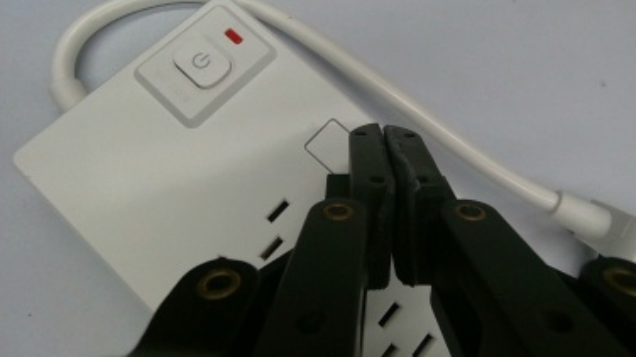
The power button is the target; the vertical direction the power strip needs to travel in the image is up.
The answer for where the small red indicator is vertically in the image relative to the power strip is up.
